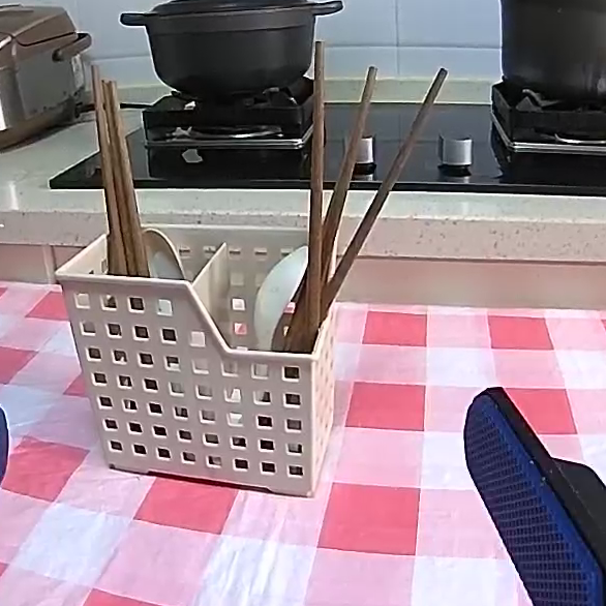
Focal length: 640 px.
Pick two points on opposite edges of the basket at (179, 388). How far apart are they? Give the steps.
True size ≈ 15.5 cm
Edge pixels: (192, 477), (197, 236)
Size in the image = √((197 − 192)² + (477 − 236)²) = 241 px
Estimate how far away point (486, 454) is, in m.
0.108
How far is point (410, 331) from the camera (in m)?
0.545
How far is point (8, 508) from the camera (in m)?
0.367
